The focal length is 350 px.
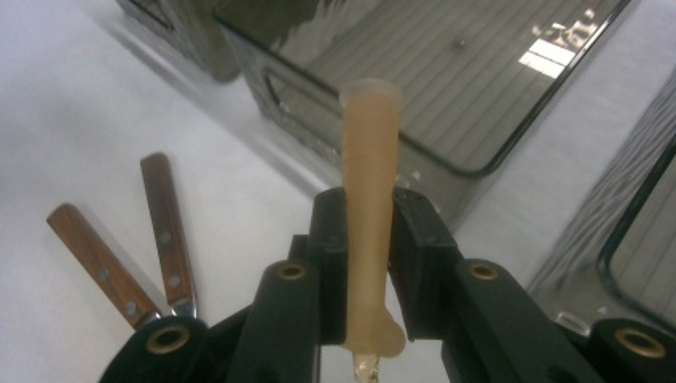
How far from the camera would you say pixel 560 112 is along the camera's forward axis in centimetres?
21.3

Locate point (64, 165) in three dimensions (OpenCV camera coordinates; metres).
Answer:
(-0.186, -0.018, 0.234)

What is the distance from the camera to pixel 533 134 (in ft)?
0.684

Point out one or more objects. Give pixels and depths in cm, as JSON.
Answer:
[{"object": "spoon handle", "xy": [367, 184], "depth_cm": 8.5}]

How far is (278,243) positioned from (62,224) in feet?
0.425

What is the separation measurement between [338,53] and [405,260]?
20.8 cm

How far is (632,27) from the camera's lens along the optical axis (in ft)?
0.779

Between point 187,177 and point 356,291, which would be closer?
point 356,291

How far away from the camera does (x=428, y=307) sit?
7.4cm

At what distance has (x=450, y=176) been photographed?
0.403ft

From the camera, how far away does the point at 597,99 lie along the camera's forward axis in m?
0.215

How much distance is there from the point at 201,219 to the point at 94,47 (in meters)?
0.199

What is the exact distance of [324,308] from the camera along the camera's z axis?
7.4 centimetres

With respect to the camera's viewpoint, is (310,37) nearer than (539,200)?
No

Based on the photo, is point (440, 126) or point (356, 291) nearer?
point (356, 291)

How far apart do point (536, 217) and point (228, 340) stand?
178mm

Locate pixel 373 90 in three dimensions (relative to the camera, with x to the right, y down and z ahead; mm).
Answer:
(9, -26, 87)

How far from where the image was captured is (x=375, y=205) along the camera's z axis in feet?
0.280
